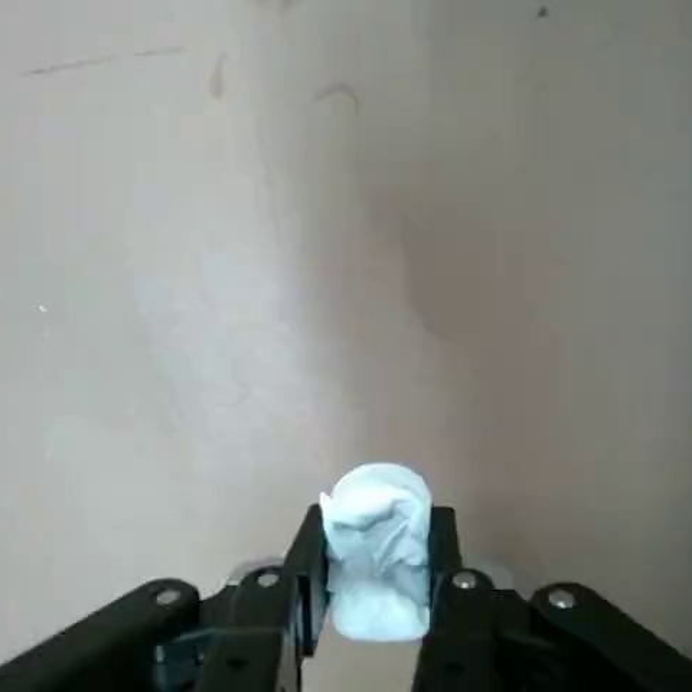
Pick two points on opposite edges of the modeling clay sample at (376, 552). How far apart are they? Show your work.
True size ≈ 4.4 cm
Edge pixels: (376, 463), (376, 640)
Size in the image = 640 - 463 = 177 px
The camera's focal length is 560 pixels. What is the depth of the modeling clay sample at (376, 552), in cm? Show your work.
Distance = focal length × true size / size in the image = 560 × 4.4 / 177 = 13.9 cm
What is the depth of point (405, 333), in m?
0.24
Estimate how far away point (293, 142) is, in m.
0.22
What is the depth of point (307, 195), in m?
0.22
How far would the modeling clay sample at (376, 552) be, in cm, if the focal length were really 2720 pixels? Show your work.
Distance = focal length × true size / size in the image = 2720 × 4.4 / 177 = 67.6 cm
